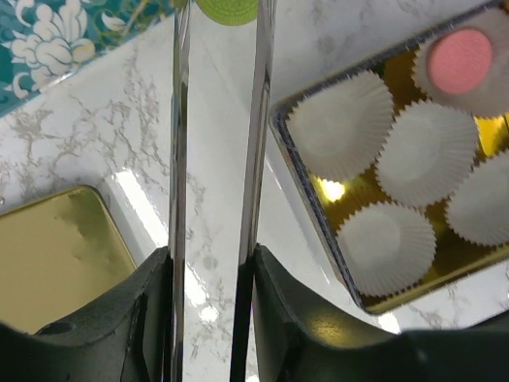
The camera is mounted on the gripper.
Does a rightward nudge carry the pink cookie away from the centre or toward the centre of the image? Away from the centre
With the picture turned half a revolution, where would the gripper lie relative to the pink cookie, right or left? Right
